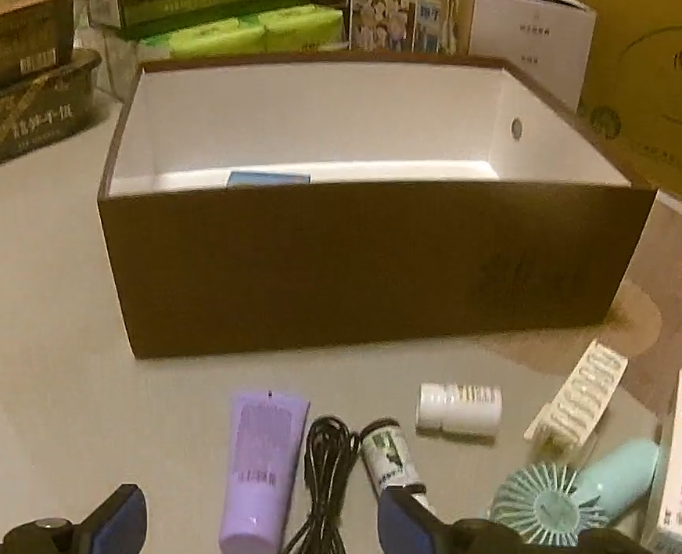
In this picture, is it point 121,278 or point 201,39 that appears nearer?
point 121,278

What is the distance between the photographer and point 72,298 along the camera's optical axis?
0.40 metres

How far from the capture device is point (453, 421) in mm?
316

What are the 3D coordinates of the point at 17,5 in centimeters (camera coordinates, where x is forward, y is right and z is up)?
(51.4, -33.3, 30.9)

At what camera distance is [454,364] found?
1.229 ft

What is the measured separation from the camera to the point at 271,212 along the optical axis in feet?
1.00

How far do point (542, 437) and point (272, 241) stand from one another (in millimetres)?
178

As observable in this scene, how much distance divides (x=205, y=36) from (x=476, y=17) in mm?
300

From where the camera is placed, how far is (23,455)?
0.951ft

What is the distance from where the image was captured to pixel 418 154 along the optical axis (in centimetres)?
57.9

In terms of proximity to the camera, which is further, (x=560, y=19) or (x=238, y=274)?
(x=560, y=19)

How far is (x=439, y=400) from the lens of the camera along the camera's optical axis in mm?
319

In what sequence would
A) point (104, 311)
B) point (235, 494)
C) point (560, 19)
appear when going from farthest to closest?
point (560, 19) > point (104, 311) > point (235, 494)

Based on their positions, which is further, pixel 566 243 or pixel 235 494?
pixel 566 243

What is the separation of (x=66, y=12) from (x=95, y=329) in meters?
0.40

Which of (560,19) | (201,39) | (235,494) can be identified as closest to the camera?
(235,494)

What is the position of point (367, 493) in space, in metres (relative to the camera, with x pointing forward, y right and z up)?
(0.294, 0.016, -0.113)

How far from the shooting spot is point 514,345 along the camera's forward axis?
0.39 metres

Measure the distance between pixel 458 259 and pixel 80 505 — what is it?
258mm

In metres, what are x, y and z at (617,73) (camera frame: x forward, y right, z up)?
(0.597, 0.324, 0.241)

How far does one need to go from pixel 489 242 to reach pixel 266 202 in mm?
136

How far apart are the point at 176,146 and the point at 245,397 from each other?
0.934 feet

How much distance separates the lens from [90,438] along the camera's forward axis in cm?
30.5
